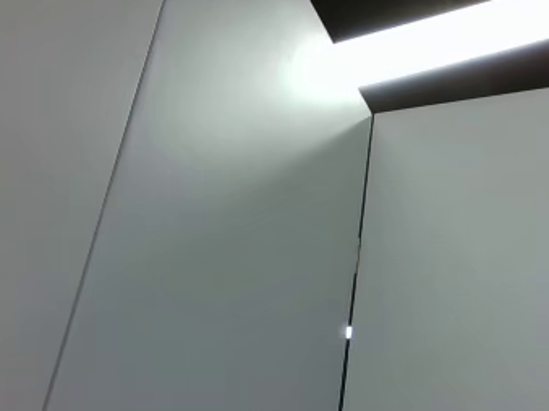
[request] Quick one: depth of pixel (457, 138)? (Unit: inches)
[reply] 43.7 in
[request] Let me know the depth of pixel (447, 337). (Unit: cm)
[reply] 98.4 cm
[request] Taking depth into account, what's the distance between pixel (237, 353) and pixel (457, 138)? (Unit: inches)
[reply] 17.3 in
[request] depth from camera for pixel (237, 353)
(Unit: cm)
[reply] 79.1 cm
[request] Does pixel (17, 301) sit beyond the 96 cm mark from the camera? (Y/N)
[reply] N
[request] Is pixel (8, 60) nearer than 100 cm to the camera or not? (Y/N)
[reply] Y
